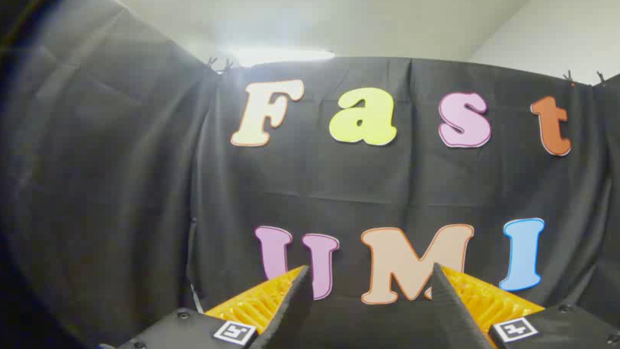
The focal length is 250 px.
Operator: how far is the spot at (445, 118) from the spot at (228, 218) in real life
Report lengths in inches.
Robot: 36.2
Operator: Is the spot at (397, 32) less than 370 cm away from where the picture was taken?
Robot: yes
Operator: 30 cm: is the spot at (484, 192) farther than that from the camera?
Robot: yes
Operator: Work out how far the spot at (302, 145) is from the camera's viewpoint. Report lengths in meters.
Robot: 0.904
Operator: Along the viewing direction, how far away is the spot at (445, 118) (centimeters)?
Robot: 75.9
